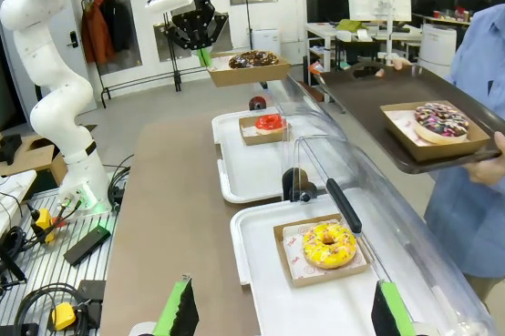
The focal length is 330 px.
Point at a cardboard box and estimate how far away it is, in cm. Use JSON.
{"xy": [223, 76], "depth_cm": 57.3}
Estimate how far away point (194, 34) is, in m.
0.547
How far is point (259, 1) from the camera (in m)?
3.511
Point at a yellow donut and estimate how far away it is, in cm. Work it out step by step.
Position in the image: (328, 244)
Edges: (304, 247), (356, 244)
Size in the image = sqrt((356 - 304)^2 + (247 - 244)^2) = 52 px
Real size ≈ 9.0 cm
Depth = focal length * real size / size in the image = 330 * 9.0 / 52 = 57.1 cm
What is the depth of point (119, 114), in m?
3.456
